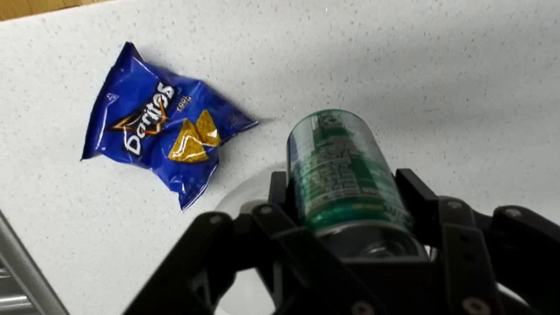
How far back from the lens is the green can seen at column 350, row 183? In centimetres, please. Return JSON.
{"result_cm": 13.2}
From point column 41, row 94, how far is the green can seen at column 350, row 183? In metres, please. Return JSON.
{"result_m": 0.362}
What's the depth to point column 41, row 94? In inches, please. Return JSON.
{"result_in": 13.4}
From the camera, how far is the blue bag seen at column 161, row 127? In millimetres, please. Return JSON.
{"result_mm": 315}
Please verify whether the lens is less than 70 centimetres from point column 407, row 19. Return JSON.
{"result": true}
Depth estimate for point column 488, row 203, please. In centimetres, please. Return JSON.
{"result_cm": 40.5}
